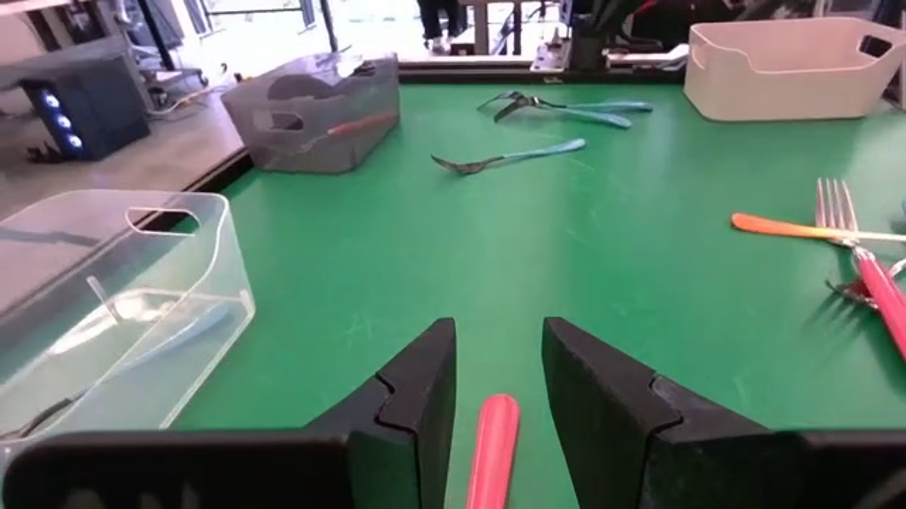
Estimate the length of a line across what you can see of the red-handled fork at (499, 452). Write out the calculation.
Physical size ≈ 1.9 cm
Opposite edges: (475, 449), (514, 455)
Apparent size = √((514 − 475)² + (455 − 449)²) = 39 px
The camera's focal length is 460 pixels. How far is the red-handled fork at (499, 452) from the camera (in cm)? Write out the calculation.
Distance = focal length × physical size ÷ apparent size = 460 × 1.9 ÷ 39 = 22.4 cm
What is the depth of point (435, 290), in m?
0.327
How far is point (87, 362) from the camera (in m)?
0.292
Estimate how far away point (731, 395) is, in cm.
24.0
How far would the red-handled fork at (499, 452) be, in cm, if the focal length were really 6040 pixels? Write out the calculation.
Distance = focal length × physical size ÷ apparent size = 6040 × 1.9 ÷ 39 = 294.3 cm
